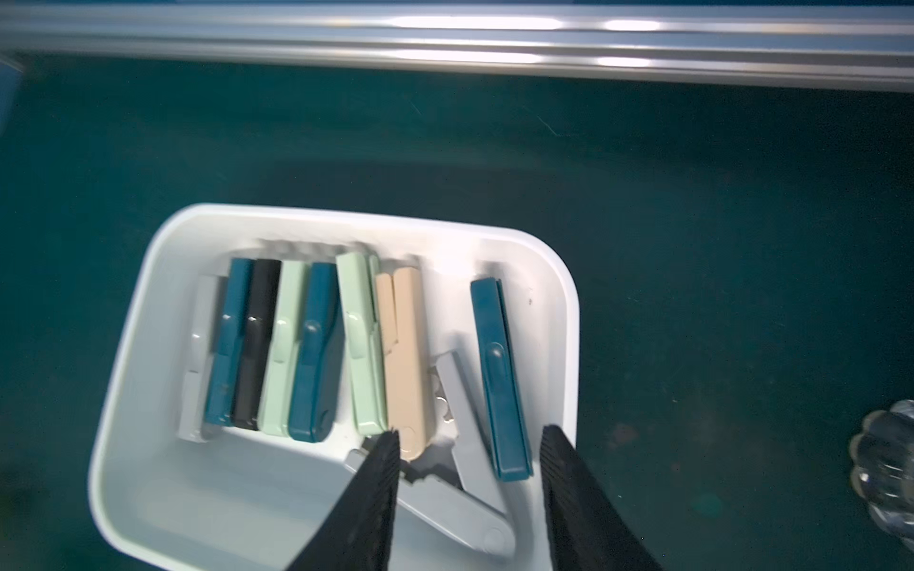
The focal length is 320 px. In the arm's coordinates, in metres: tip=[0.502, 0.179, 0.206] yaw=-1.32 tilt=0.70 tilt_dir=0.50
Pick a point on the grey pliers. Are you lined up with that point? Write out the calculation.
Grey pliers: pixel (445, 509)
Spot straight below the gripper: (502, 395)
Gap right in the image ≈ -0.045 m
Gap up in the image ≈ -0.080 m
Image right, in the arm's axes = (cos(yaw), sin(yaw)) = (cos(-1.32), sin(-1.32)) = (0.248, -0.969)
Image up, in the arm's axes = (-sin(yaw), cos(yaw)) = (0.969, 0.248)
Move = gap right * image right + gap up * image up = -0.045 * (0.248, -0.969) + (-0.080) * (0.969, 0.248) = (-0.089, 0.024) m
New position = tip + move = (0.502, 0.179) + (-0.089, 0.024) = (0.413, 0.203) m
Distance to move = sqrt((-0.089)^2 + 0.024^2) = 0.092 m
Lined up (within 0.02 m)? 0.092 >= 0.02, so no
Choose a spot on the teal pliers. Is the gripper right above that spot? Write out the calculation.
Teal pliers: pixel (499, 376)
Spot straight below the gripper: (502, 395)
Gap right in the image ≈ -0.003 m
Gap up in the image ≈ 0.013 m
Image right, in the arm's axes = (cos(yaw), sin(yaw)) = (cos(-1.32), sin(-1.32)) = (0.248, -0.969)
Image up, in the arm's axes = (-sin(yaw), cos(yaw)) = (0.969, 0.248)
Move = gap right * image right + gap up * image up = -0.003 * (0.248, -0.969) + 0.013 * (0.969, 0.248) = (0.012, 0.006) m
New position = tip + move = (0.502, 0.179) + (0.012, 0.006) = (0.514, 0.185) m
Distance to move = sqrt(0.012^2 + 0.006^2) = 0.013 m
Lined up (within 0.02 m)? 0.013 < 0.02, so yes
